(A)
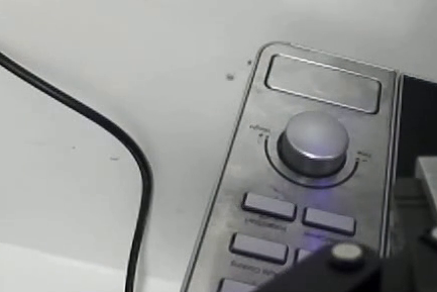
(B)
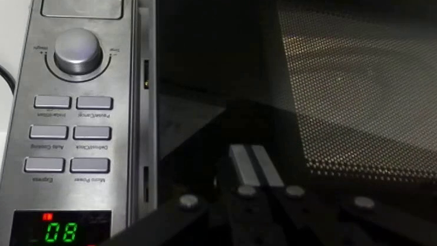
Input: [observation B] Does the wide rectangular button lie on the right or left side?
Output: left
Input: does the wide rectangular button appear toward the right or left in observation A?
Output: right
